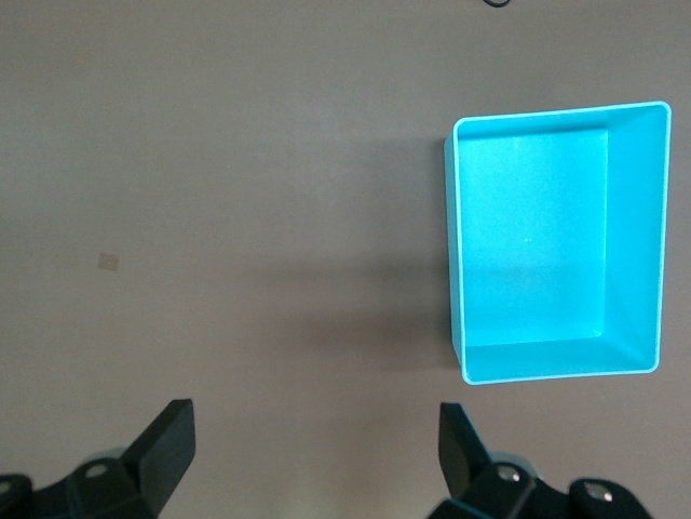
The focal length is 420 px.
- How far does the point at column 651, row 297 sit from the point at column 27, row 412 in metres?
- 0.892 meters
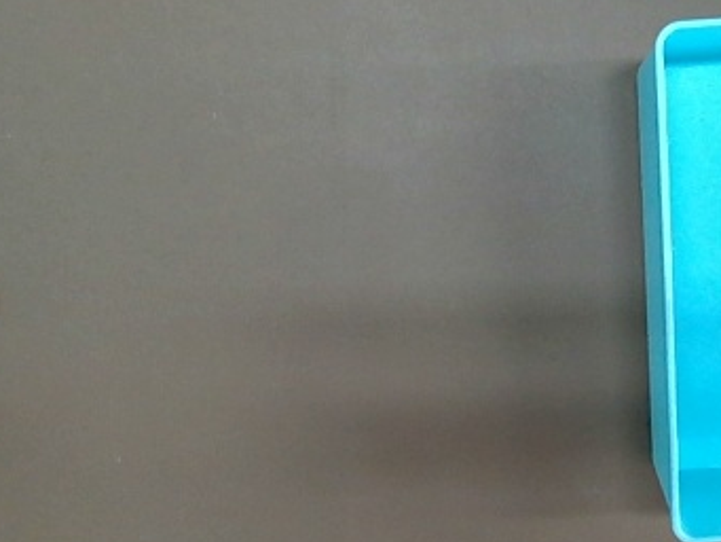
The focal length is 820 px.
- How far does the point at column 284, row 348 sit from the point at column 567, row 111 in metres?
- 0.267 meters
